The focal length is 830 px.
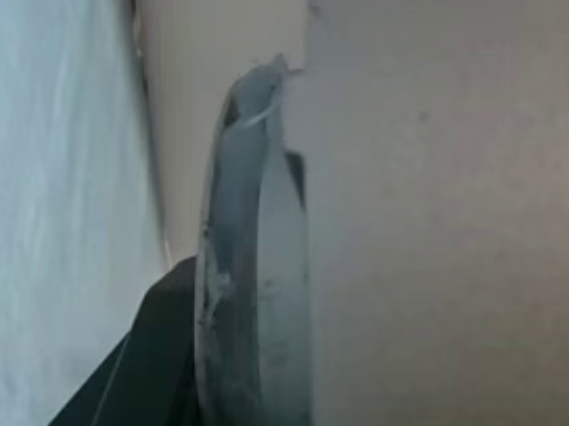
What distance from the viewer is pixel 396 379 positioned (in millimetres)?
62

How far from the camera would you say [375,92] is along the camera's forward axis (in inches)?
2.57

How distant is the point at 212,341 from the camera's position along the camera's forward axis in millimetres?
71

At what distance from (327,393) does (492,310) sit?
0.046 feet

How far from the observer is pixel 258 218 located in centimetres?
7.0

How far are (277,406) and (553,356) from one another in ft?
0.076

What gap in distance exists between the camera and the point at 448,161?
64 millimetres

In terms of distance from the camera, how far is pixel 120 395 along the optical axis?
7.3cm

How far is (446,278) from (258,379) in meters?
0.019

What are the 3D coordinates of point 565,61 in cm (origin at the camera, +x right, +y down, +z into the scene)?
(2.4, -1.3, 6.6)

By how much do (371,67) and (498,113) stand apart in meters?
0.011

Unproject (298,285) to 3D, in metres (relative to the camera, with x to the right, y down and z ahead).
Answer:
(0.001, 0.006, 0.066)

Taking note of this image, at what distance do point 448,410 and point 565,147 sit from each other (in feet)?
0.075

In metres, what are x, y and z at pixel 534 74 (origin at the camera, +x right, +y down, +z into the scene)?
(0.021, -0.012, 0.066)

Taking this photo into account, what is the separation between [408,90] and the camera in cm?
6.5

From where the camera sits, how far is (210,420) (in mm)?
74

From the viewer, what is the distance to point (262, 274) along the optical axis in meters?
0.068
